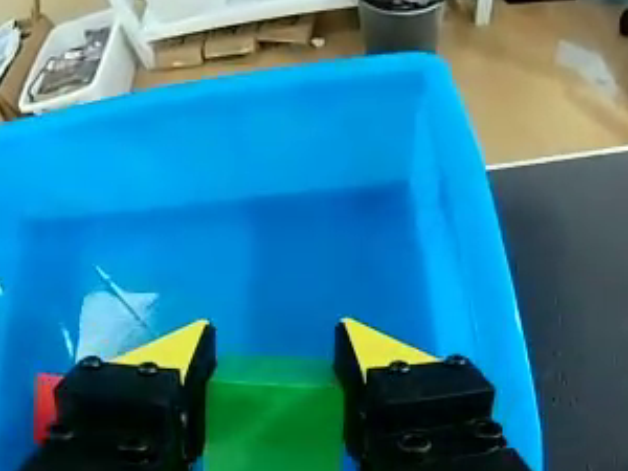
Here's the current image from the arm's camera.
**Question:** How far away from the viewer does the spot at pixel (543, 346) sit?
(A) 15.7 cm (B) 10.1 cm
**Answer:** A

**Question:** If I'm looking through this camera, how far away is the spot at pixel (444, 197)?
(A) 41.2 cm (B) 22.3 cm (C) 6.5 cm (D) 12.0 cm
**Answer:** D

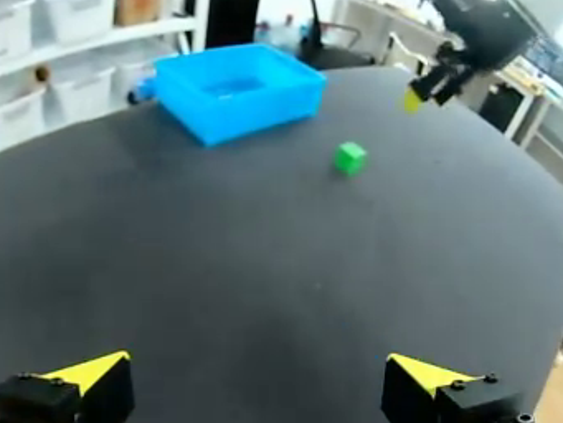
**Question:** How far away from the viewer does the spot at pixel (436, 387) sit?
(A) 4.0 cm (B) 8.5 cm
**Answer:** B

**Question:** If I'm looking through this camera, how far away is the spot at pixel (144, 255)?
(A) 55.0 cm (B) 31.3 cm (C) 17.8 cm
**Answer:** B

